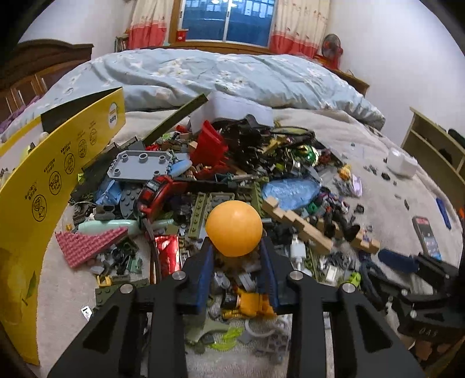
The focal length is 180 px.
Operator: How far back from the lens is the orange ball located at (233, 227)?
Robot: 10.0 cm
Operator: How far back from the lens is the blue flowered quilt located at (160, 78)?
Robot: 42.7 cm
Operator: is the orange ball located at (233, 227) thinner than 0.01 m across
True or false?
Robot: false
